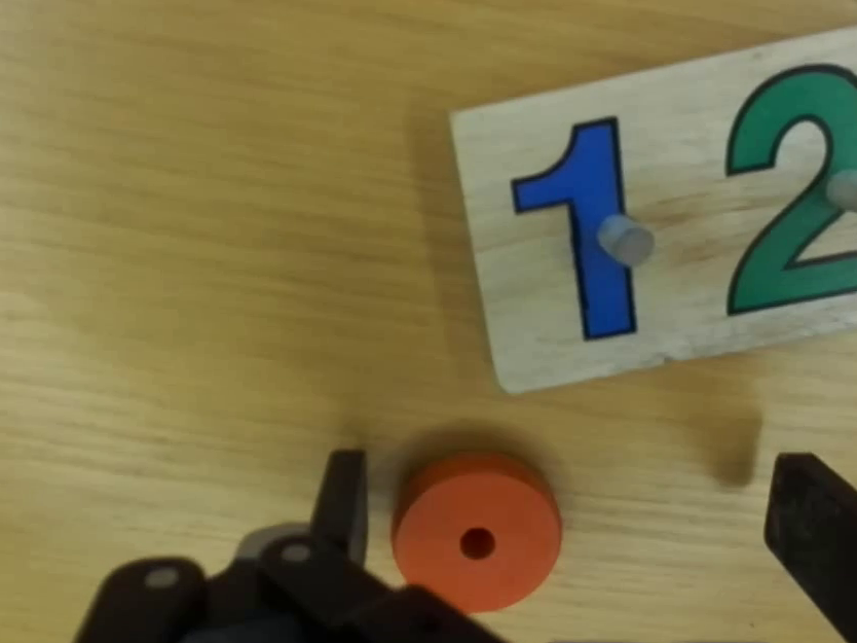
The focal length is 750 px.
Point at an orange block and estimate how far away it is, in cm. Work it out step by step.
Location: (477, 509)
Endpoints: (392, 532), (562, 532)
Span in the image = 562 - 392 = 170 px
Physical span: about 3.6 cm
Distance = focal length * physical span / span in the image = 750 * 3.6 / 170 = 15.9 cm
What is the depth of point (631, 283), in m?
0.141
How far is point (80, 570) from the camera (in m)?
0.172
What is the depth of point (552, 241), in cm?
13.8
